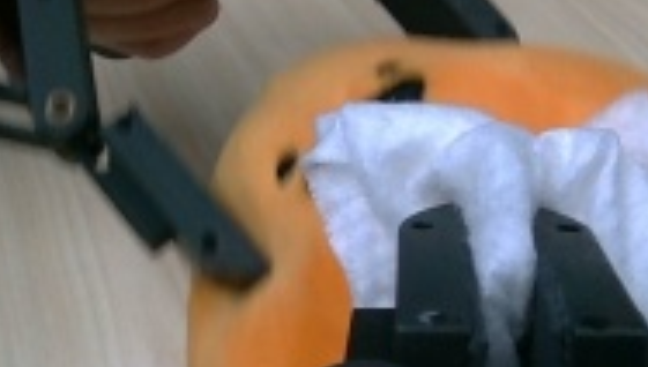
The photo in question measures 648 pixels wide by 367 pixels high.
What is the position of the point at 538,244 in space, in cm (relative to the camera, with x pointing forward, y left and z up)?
(8.9, -2.6, -0.7)

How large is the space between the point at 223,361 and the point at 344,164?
3.5 centimetres

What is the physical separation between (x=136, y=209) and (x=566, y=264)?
8.4cm

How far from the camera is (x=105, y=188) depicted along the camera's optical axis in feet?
0.464

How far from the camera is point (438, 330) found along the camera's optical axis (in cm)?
7.0

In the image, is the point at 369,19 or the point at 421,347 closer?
the point at 421,347

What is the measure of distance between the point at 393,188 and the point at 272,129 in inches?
1.38

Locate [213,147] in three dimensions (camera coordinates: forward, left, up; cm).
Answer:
(28.3, 3.9, 1.3)

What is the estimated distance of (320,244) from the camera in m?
0.112

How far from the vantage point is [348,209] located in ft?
0.370

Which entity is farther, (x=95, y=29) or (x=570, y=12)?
(x=570, y=12)

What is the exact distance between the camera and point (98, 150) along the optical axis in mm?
146

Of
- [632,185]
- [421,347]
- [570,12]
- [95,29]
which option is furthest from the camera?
[570,12]

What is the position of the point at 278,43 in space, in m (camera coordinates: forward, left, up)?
(0.318, 0.017, 0.058)

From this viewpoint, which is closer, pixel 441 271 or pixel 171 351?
pixel 441 271

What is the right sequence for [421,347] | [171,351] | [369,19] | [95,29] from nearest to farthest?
1. [421,347]
2. [95,29]
3. [171,351]
4. [369,19]

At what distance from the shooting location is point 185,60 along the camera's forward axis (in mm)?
322

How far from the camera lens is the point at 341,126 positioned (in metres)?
0.122

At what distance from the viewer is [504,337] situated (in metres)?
0.086

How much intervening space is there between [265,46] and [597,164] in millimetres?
230

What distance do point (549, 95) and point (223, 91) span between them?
0.628 ft

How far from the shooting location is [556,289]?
77mm

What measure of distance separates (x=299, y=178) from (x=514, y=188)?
3.9 centimetres
